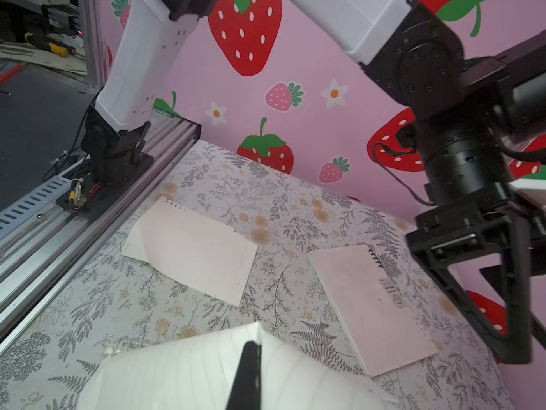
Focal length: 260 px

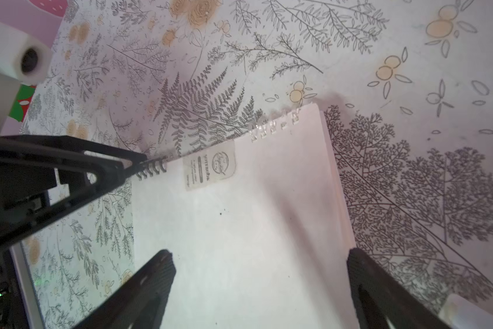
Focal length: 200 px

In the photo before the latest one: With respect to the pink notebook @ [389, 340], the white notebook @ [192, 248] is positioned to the left in the frame.
